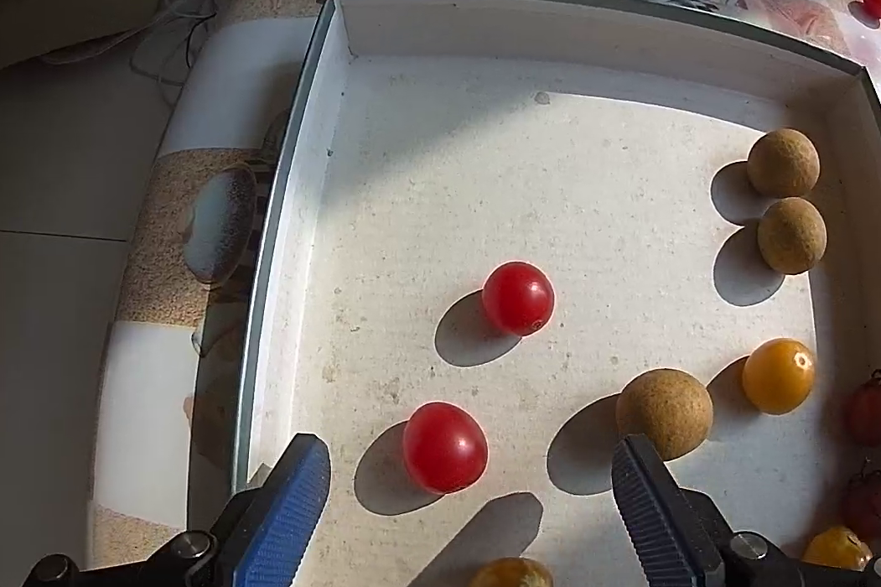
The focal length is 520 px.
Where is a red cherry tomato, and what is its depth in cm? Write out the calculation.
Position in the image: (444, 447)
Edges: (433, 401), (455, 491)
Size in the image = √((455 − 433)² + (491 − 401)²) = 93 px
Actual size ≈ 2.4 cm
Distance from the camera = focal length × actual size ÷ size in the image = 520 × 2.4 ÷ 93 = 13.4 cm
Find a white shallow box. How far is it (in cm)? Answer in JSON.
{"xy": [467, 129], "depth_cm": 17.0}
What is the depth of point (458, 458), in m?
0.127
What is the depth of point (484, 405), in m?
0.147
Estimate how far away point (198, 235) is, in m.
0.160
